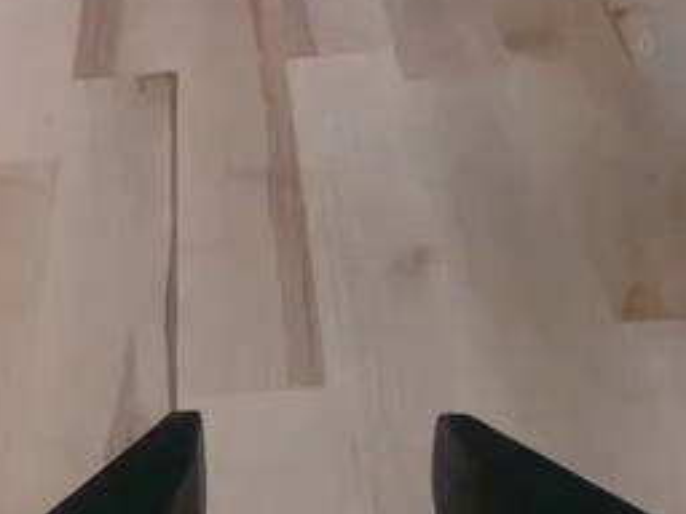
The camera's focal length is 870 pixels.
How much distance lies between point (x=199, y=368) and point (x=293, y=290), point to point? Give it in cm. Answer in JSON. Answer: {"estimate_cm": 4.0}
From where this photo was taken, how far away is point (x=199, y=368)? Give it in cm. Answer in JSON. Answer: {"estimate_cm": 25.4}
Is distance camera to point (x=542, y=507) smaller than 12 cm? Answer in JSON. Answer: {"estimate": true}
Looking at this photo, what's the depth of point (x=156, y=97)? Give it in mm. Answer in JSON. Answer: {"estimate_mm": 337}
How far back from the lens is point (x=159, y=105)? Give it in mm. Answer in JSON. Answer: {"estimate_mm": 333}
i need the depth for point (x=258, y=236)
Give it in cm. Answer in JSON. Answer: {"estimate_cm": 28.9}
